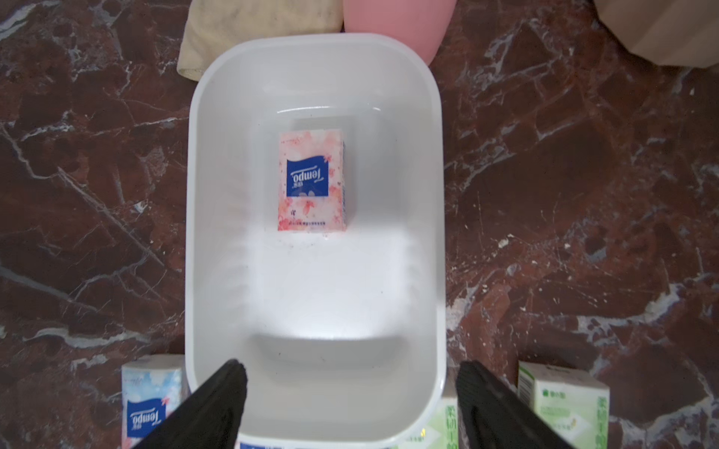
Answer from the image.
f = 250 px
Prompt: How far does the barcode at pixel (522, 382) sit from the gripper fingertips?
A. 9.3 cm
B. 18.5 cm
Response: B

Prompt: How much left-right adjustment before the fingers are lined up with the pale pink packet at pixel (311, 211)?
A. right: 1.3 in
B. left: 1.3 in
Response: B

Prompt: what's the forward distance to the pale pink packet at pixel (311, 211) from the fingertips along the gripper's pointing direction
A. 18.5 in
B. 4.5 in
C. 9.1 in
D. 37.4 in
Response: B

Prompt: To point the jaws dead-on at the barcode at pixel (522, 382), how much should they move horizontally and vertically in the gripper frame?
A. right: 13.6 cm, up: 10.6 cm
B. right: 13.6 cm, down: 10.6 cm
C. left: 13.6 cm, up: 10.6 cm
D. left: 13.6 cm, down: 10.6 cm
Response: B

